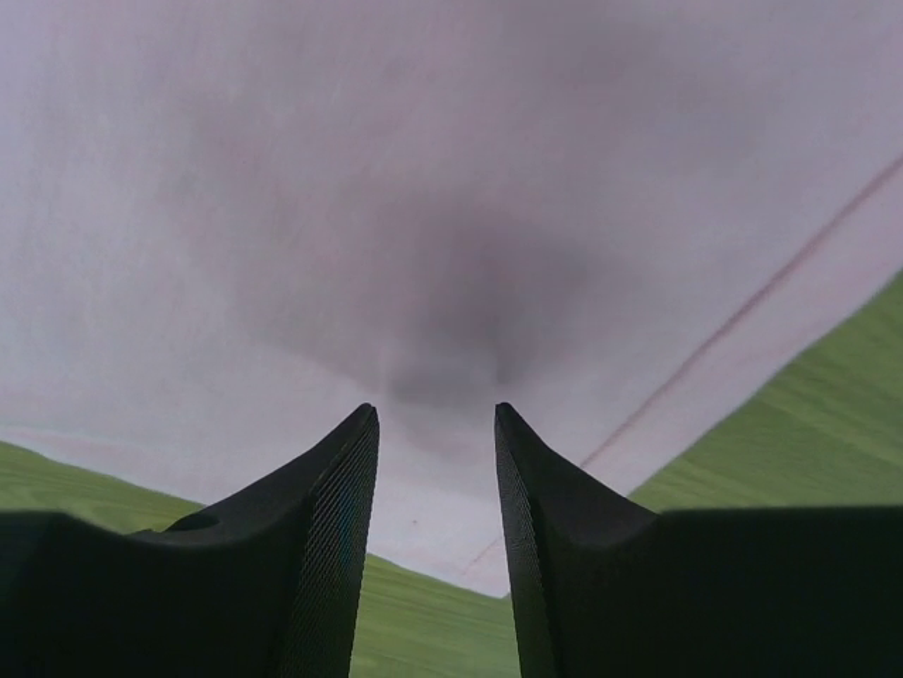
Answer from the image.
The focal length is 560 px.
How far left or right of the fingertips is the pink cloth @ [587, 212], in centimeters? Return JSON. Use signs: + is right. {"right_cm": 3.6}
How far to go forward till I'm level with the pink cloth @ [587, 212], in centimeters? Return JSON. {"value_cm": 2.3}
